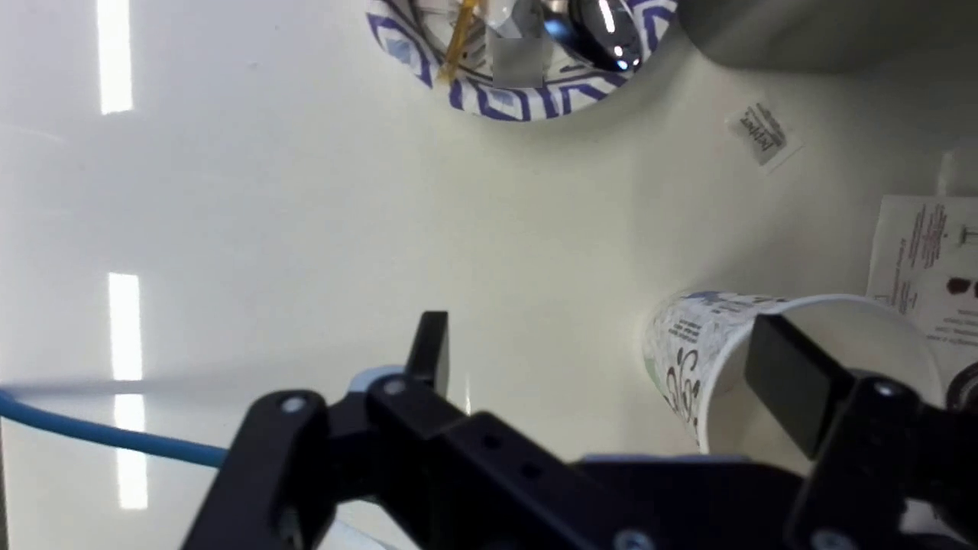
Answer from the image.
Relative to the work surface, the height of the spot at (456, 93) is 4 centimetres.
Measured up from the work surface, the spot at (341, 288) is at 0 centimetres.
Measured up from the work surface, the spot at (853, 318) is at 11 centimetres.
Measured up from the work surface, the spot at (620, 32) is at 4 centimetres.
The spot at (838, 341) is 10 centimetres above the work surface.
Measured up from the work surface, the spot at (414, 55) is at 4 centimetres.
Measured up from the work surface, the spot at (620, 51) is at 4 centimetres.
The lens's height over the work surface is 30 centimetres.
